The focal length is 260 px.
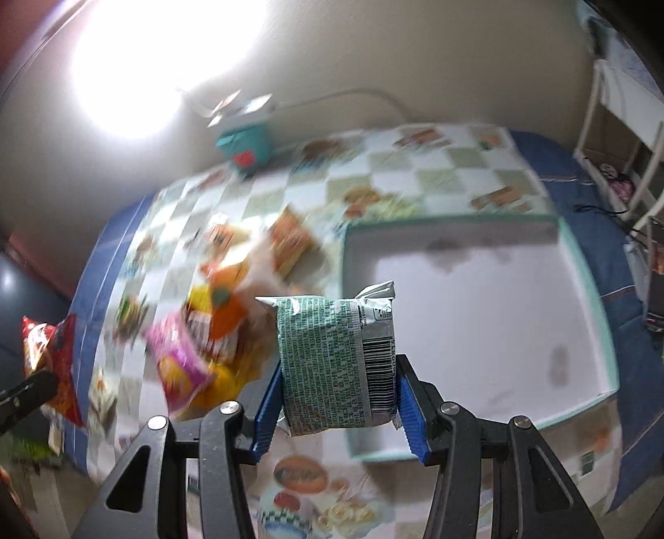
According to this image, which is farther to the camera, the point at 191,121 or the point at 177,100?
the point at 191,121

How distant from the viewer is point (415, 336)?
0.784ft

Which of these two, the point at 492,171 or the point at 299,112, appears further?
the point at 299,112

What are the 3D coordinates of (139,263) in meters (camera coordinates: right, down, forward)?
(-0.387, -0.058, 0.392)

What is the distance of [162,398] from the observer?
25.8 centimetres

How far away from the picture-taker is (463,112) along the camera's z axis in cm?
37.1

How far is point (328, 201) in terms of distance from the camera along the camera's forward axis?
0.349m

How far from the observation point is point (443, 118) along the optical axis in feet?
1.282

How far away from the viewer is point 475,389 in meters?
0.203

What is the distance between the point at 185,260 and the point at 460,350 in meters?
0.403

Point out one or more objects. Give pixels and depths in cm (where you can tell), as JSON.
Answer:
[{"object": "tablecloth", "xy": [435, 174], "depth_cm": 33.7}, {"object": "empty tray", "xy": [582, 266]}, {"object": "green packet", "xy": [334, 365], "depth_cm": 10.5}]

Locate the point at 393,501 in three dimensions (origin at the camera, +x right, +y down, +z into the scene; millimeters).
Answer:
(52, 189, 169)

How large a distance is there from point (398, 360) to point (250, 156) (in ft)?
1.478

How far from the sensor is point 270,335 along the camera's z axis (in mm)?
273

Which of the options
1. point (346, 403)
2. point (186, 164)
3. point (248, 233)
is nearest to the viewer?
point (346, 403)

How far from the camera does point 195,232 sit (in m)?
0.386

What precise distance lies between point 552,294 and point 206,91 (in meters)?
0.640

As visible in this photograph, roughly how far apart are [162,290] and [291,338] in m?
0.350
